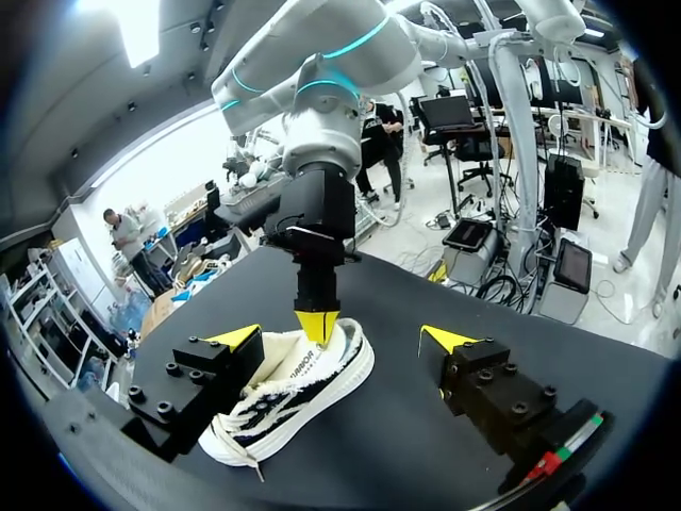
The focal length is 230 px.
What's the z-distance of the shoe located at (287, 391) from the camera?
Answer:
about 15.7 centimetres
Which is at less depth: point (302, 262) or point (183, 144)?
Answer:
point (302, 262)
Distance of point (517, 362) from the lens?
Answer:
about 16.5 centimetres
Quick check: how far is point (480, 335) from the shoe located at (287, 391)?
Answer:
about 21.6 centimetres
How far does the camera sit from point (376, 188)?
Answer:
about 290.5 centimetres
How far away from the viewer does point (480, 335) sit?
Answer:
about 21.5 centimetres
